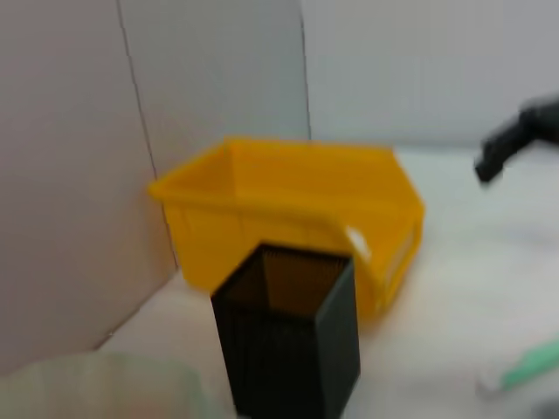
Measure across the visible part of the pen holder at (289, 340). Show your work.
Physical span ≈ 10.0 cm
Edges: (219, 336), (358, 327)
Apparent span = √((358 − 219)² + (336 − 327)²) = 139 px
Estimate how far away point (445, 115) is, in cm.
79.5
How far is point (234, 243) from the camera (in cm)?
47.0
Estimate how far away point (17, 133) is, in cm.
37.0
